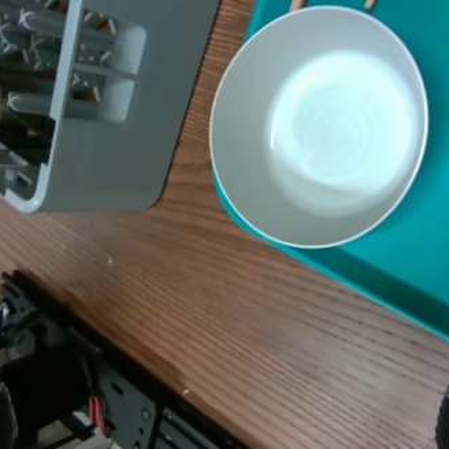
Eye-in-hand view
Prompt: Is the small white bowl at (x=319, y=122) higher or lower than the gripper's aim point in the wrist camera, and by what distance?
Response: Up 2.8cm

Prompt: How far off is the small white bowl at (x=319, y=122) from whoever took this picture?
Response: About 26.4cm

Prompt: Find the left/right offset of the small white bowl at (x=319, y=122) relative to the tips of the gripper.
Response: Right 5.6cm

